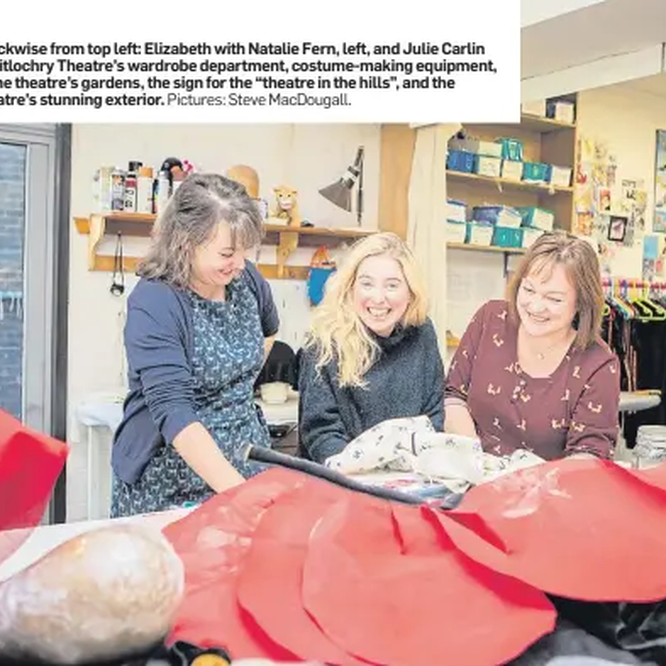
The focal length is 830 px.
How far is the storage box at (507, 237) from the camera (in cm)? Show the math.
Opposite edges: (492, 237), (522, 237)
Physical span ≈ 17.5 cm
Apparent span = 522 − 492 = 30 px
Distance = focal length × physical span / apparent span = 830 × 17.5 / 30 = 484.2 cm
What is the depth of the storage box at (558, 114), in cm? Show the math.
Opposite edges: (545, 113), (575, 112)
Physical span ≈ 17.9 cm
Apparent span = √((575 − 545)² + (113 − 112)²) = 30 px
Distance = focal length × physical span / apparent span = 830 × 17.9 / 30 = 495.2 cm
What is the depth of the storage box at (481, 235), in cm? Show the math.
Opposite edges: (466, 233), (493, 233)
Physical span ≈ 15.3 cm
Apparent span = 493 − 466 = 27 px
Distance = focal length × physical span / apparent span = 830 × 15.3 / 27 = 470.3 cm
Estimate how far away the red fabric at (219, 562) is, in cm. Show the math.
Opposite edges: (267, 471), (279, 660)
Physical span ≈ 18.0 cm
Apparent span = √((279 − 267)² + (660 − 471)²) = 189 px
Distance = focal length × physical span / apparent span = 830 × 18.0 / 189 = 79.0 cm
